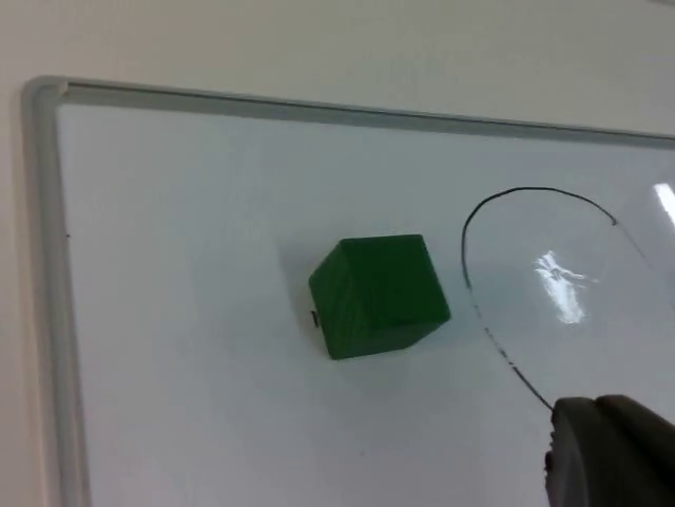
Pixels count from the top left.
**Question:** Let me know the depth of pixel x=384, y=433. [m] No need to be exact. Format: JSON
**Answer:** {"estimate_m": 0.34}

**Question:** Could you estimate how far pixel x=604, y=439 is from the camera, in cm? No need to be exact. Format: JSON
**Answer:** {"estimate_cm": 10}

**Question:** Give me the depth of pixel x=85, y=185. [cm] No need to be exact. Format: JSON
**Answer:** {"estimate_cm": 34}

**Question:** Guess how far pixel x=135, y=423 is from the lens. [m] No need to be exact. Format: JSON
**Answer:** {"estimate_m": 0.29}

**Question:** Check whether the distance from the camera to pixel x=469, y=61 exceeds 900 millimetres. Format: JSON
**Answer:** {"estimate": false}

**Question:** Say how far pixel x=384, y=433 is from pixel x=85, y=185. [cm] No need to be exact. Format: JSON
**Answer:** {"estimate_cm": 20}

